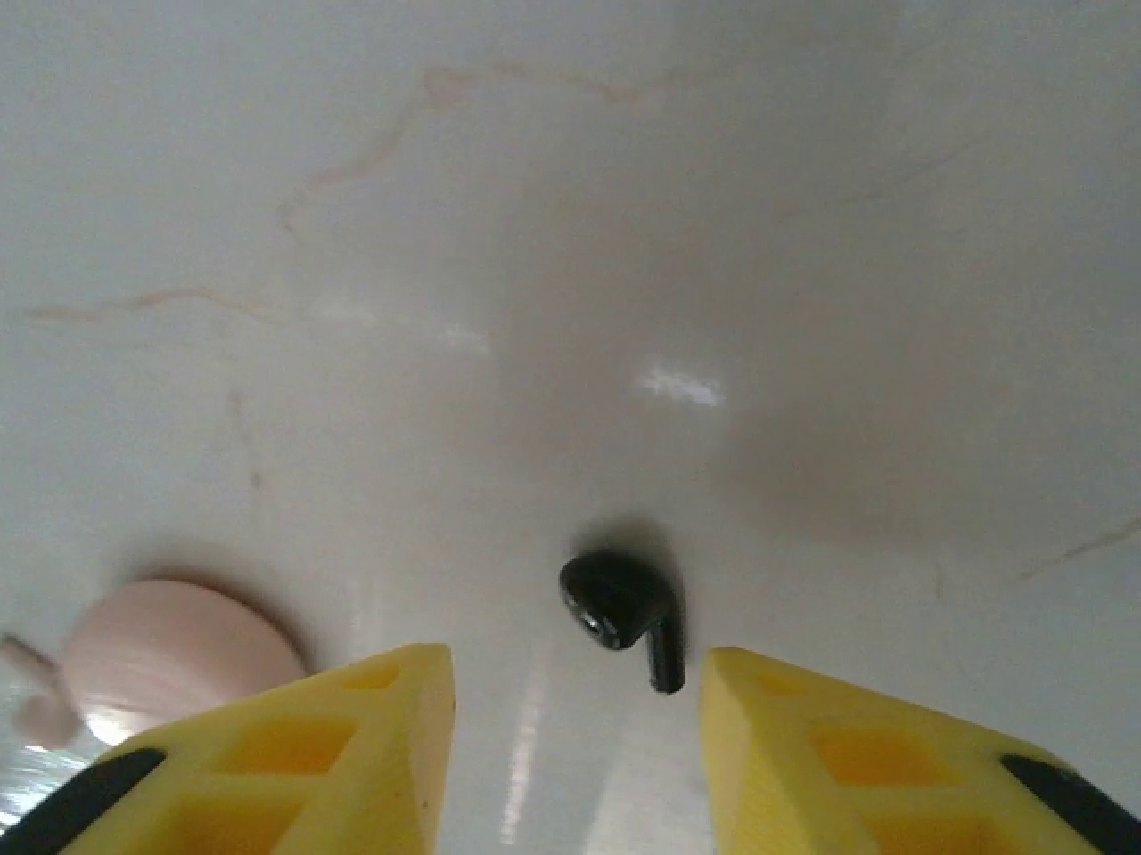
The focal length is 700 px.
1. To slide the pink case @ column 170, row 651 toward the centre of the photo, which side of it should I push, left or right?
left
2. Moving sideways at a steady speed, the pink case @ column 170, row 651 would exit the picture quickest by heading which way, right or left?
left
